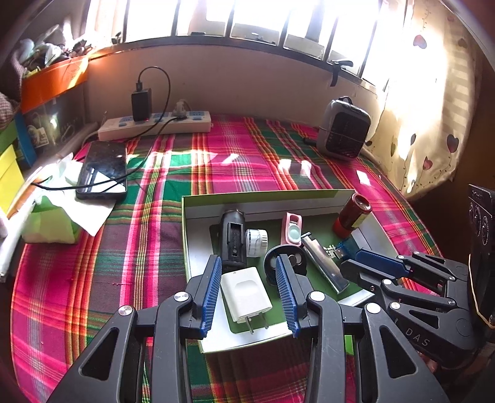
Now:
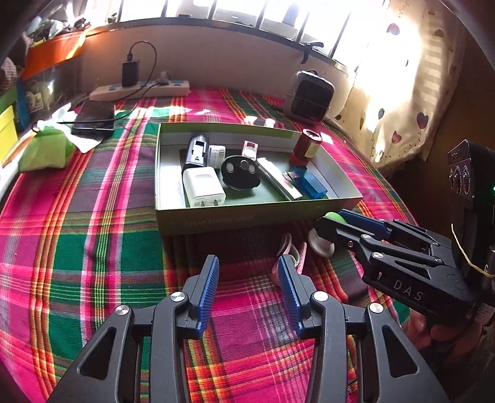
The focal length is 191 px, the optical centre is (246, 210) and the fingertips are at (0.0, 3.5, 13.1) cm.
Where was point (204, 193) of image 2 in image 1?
[249, 311]
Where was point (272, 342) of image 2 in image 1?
out of view
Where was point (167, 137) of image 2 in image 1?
[193, 211]
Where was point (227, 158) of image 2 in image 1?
[271, 251]
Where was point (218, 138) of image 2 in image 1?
[254, 208]
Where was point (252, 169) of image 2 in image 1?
[299, 259]
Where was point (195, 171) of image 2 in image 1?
[235, 278]
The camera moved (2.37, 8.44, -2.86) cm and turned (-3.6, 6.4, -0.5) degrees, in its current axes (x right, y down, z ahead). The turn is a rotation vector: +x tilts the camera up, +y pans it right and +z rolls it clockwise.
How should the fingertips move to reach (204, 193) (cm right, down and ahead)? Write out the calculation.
Same point in image 1: (249, 311)
Lens distortion: too large to triangulate
Depth by eye ≈ 16.6 cm
Right of the camera ≈ -3.8 cm
Down from the camera ≈ -1.5 cm
From the fingertips = (right, down, depth) − fingertips = (-3.8, -1.5, 16.6) − (0.0, 3.5, 13.1) = (-3.8, -5.0, 3.5) cm
Between the fingers? no
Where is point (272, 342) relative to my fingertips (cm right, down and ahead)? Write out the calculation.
Same point in image 1: out of view, so can't triangulate
Depth by eye ≈ 12.0 cm
Right of the camera ≈ 1.9 cm
Down from the camera ≈ 10.0 cm
From the fingertips = (right, down, depth) − fingertips = (1.9, 10.0, 12.0) − (0.0, 3.5, 13.1) = (1.9, 6.5, -1.1) cm
Between the fingers? no
